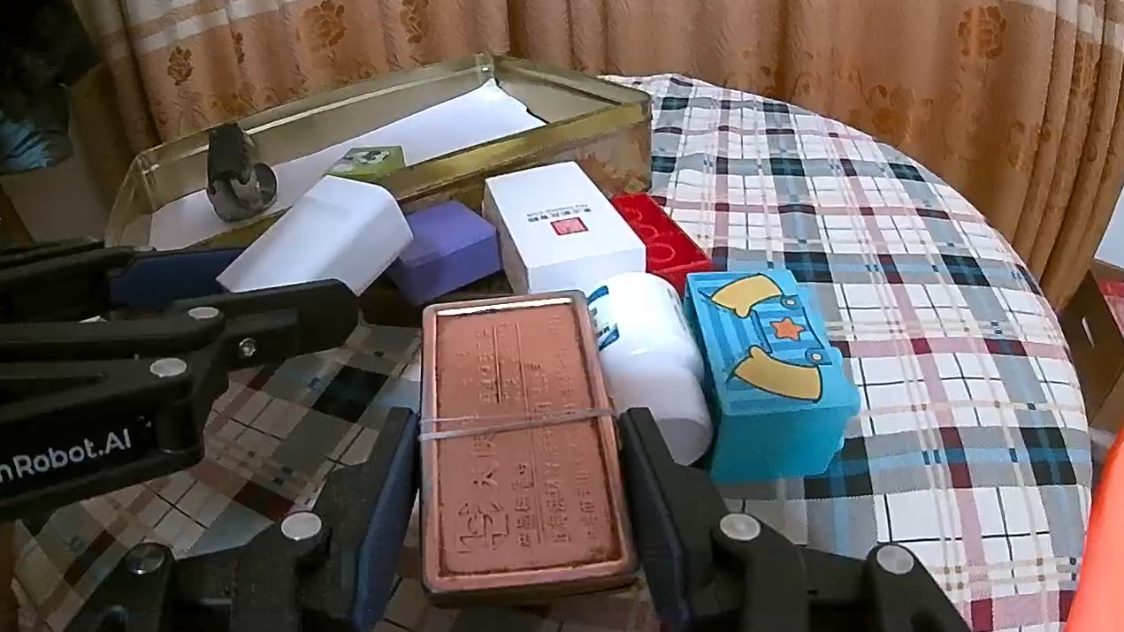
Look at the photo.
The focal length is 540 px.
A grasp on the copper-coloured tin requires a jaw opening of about 4.1 centimeters.
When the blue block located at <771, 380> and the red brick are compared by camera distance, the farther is the red brick.
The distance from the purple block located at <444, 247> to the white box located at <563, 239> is 4.5 centimeters.
